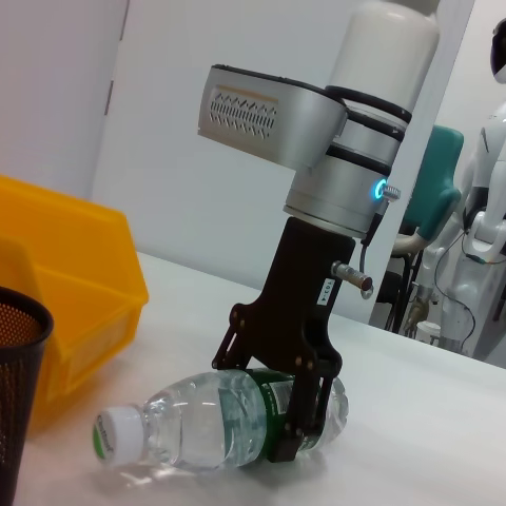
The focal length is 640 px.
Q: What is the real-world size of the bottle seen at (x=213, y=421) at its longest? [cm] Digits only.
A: 12
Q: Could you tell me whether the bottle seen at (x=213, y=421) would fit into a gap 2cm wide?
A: nope
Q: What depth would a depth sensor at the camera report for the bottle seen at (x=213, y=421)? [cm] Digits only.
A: 38
